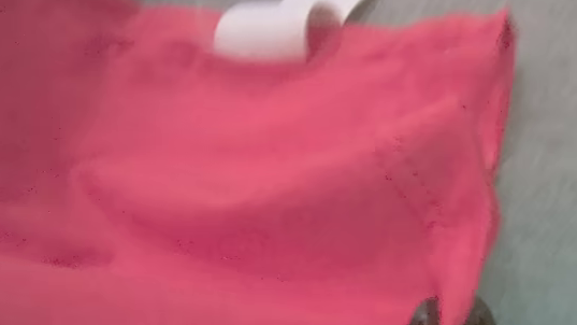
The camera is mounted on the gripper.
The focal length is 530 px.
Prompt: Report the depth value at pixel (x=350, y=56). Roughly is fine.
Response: 16 centimeters

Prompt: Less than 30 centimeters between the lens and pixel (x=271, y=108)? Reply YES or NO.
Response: YES

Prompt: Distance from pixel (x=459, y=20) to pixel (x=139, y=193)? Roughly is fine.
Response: 9 centimeters

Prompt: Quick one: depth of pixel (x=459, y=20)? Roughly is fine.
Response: 15 centimeters

